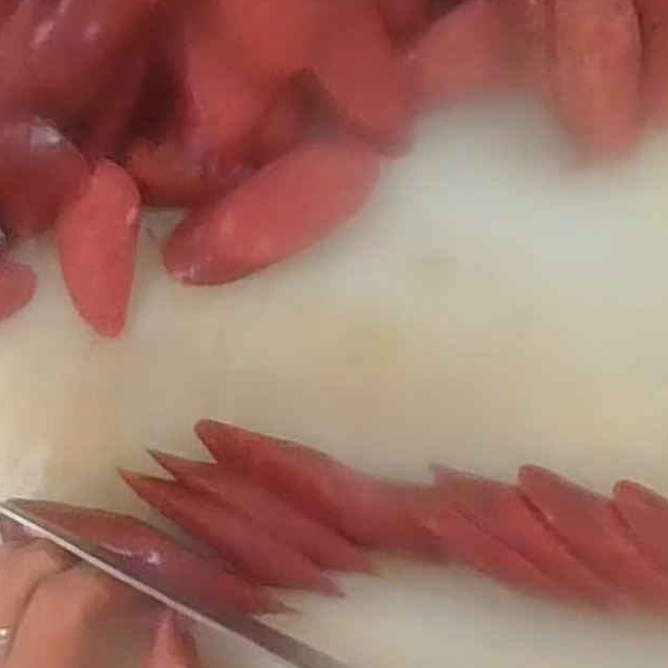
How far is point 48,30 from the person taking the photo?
33.2 cm

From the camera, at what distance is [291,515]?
1.053 ft

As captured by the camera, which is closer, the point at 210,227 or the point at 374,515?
the point at 374,515

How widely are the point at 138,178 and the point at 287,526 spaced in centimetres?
16.2

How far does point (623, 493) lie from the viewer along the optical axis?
0.33 meters

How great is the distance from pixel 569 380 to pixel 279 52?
181 mm

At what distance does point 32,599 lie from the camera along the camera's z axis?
0.910 ft

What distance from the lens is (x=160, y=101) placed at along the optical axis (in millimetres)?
375

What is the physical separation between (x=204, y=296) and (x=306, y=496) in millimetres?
103

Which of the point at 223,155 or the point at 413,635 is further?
the point at 223,155

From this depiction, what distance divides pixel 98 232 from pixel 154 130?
0.181ft

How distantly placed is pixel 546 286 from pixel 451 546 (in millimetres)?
120

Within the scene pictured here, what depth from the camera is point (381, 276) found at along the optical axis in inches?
14.73

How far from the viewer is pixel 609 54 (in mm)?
364

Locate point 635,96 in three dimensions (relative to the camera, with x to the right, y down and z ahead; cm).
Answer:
(12.2, -9.6, 37.4)

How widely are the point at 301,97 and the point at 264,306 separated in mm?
89

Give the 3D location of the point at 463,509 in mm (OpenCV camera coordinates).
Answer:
(48, 68, 325)

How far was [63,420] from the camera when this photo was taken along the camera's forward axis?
0.36 metres

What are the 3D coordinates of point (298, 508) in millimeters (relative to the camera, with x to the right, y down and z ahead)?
(-15, 68, 323)

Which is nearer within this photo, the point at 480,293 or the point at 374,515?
the point at 374,515

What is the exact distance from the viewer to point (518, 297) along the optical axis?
37.1 centimetres
